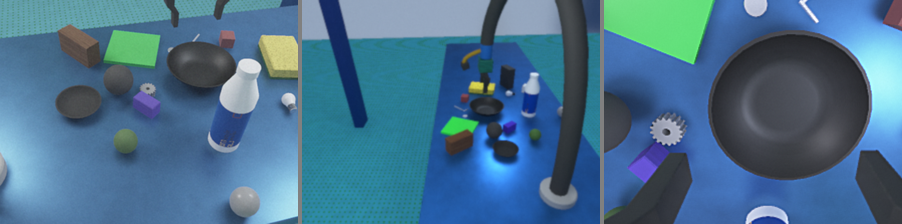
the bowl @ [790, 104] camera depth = 21.1 centimetres
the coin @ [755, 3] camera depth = 17.6 centimetres
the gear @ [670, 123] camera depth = 21.6 centimetres
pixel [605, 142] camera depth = 18.7 centimetres
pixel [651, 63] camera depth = 20.4 centimetres
